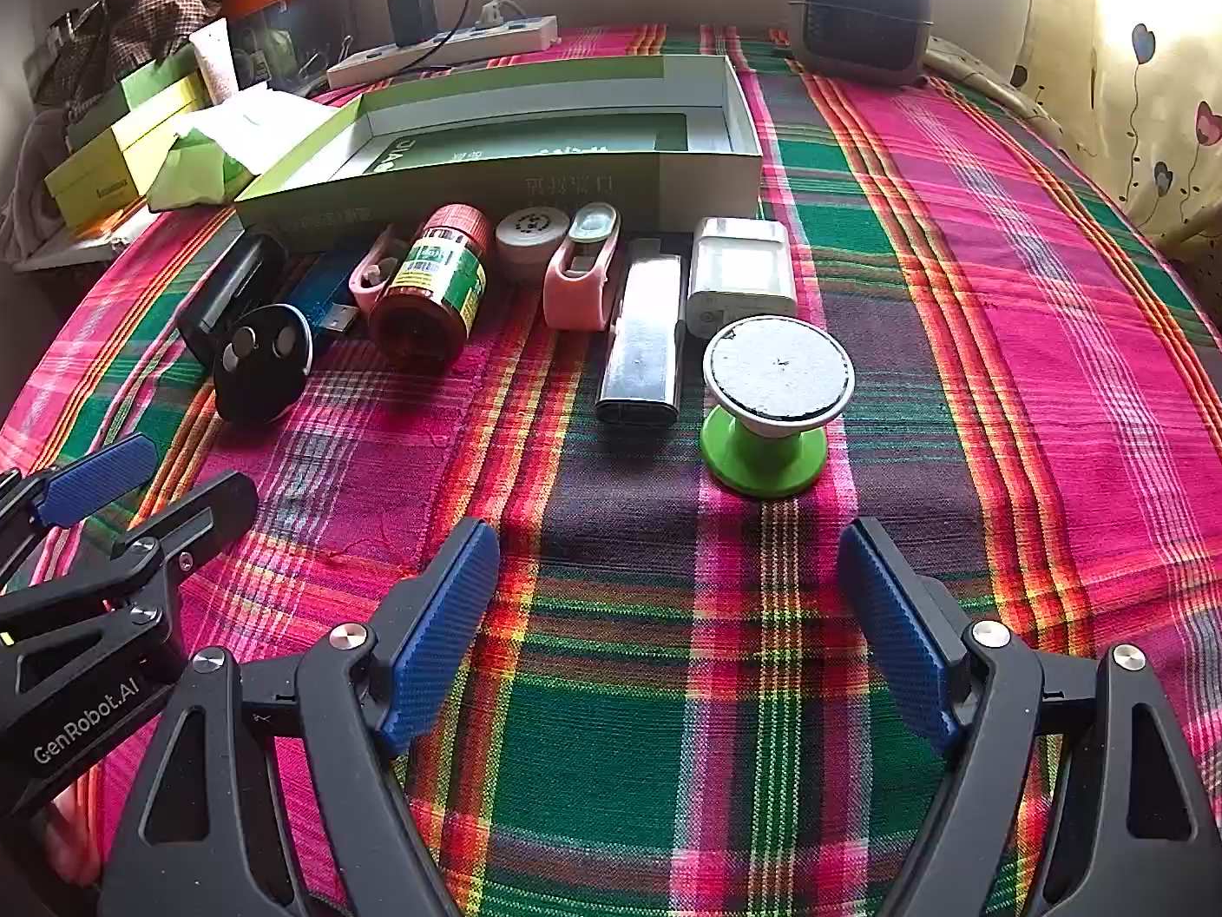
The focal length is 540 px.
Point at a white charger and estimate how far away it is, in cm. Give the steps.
Position in the image: (741, 258)
Opposite edges: (690, 278), (792, 278)
Apparent span = 792 − 690 = 102 px
Physical span ≈ 3.2 cm
Depth = focal length × physical span / apparent span = 540 × 3.2 / 102 = 16.9 cm
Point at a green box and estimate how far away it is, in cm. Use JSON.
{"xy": [654, 136], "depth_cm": 26.7}
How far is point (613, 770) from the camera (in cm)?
8.8
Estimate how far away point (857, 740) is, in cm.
8.9
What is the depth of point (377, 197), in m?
0.189
